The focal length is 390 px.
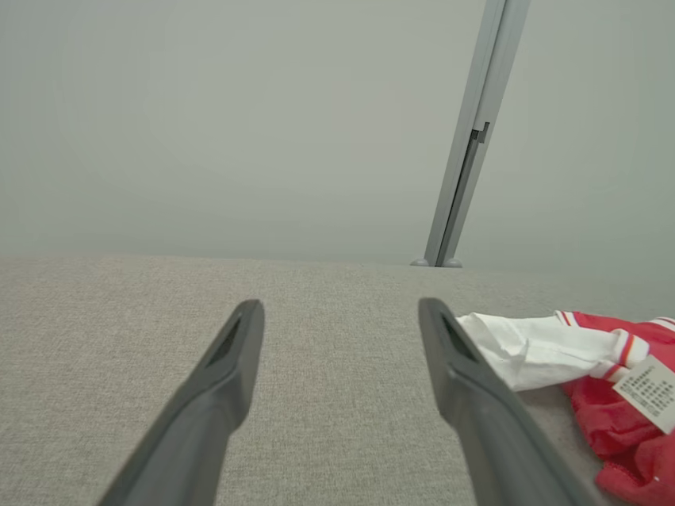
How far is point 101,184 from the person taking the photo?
65.5 cm

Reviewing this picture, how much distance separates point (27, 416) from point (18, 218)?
599 mm

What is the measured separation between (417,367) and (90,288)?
11.42 inches

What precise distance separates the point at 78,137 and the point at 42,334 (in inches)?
17.91

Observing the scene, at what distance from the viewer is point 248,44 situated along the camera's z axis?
590 millimetres

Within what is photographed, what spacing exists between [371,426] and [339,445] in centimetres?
2.4

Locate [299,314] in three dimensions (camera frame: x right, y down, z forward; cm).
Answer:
(-3.2, 5.3, 33.0)

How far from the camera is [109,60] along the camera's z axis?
0.581m

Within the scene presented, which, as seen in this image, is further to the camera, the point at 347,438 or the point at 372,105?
the point at 372,105

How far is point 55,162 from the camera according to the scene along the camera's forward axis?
0.633 m

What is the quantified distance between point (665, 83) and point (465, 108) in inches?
14.20

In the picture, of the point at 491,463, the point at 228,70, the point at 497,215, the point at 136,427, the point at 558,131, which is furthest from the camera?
the point at 497,215

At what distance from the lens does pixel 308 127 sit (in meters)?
0.649

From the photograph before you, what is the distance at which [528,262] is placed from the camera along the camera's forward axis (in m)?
0.810

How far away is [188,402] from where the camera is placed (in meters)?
0.071

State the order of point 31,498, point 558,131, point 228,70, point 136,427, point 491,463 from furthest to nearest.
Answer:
point 558,131 → point 228,70 → point 136,427 → point 31,498 → point 491,463

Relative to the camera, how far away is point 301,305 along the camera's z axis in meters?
0.346

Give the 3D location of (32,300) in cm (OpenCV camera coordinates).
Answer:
(-25.2, 4.0, 32.1)

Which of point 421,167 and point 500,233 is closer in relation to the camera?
point 421,167

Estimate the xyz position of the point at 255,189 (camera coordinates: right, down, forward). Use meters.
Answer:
(-0.141, -0.108, 0.684)

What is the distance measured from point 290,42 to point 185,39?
0.149 metres

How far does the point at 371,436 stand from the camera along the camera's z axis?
0.727 feet
